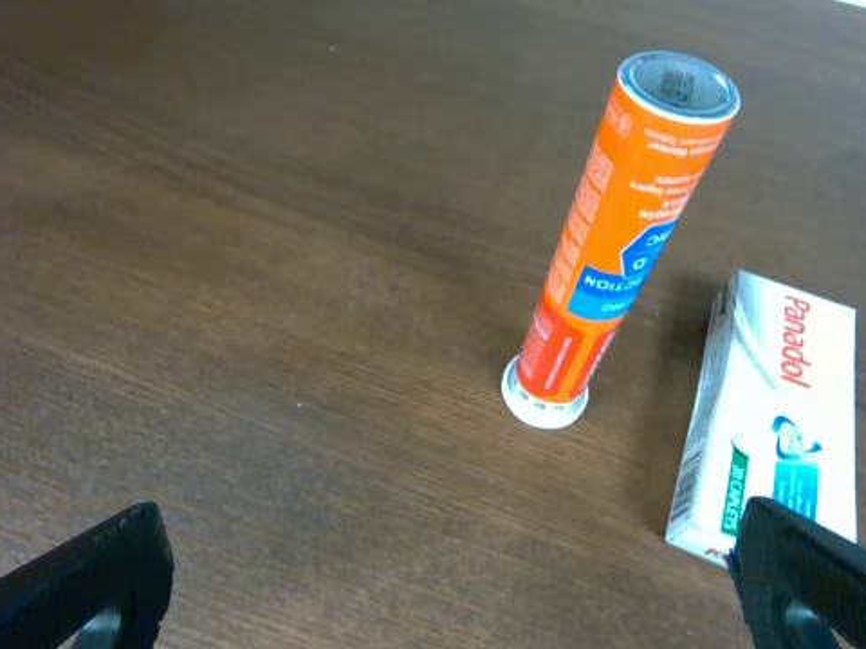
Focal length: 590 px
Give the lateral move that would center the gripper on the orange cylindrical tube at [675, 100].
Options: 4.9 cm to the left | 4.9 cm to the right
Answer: 4.9 cm to the right
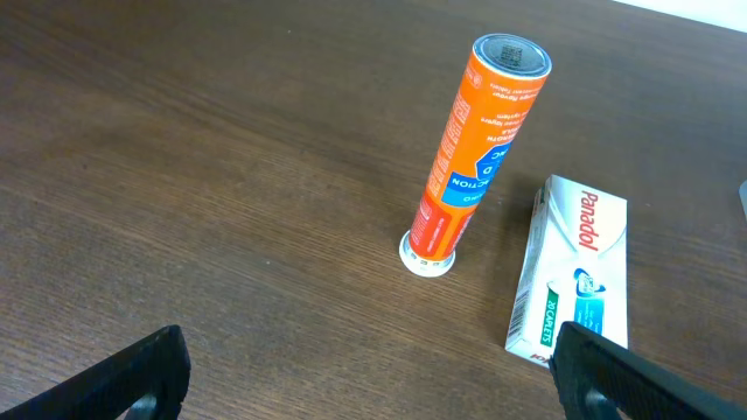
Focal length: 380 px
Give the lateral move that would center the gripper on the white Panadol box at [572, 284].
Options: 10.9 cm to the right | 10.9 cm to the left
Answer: 10.9 cm to the right
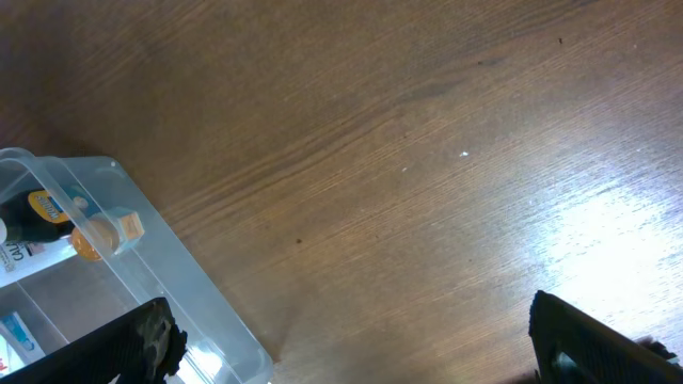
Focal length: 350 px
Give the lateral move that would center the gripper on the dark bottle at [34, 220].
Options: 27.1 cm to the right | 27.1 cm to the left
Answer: 27.1 cm to the left
